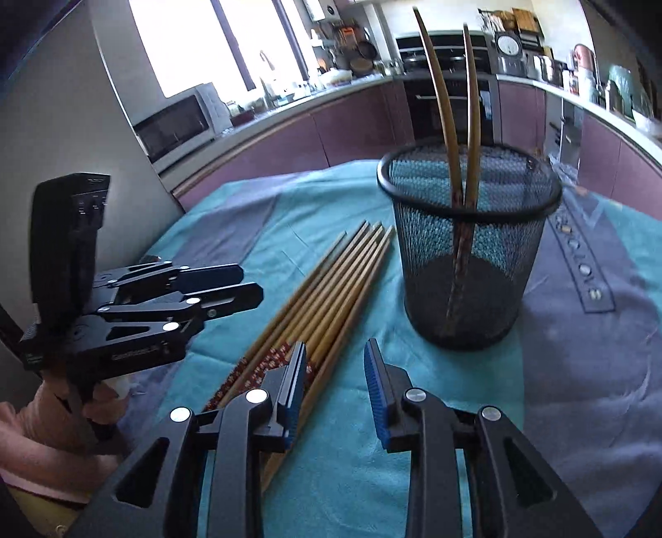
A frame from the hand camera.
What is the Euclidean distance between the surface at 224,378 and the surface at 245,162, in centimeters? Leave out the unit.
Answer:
74.8
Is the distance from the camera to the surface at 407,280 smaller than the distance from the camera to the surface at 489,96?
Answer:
yes
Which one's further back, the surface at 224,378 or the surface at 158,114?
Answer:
surface at 158,114
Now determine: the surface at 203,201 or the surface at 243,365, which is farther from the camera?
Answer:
surface at 203,201
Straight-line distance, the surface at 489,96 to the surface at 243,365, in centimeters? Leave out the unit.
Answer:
235.6
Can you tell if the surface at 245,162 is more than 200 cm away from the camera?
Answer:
no
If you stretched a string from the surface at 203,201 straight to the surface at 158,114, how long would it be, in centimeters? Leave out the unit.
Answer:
50.0
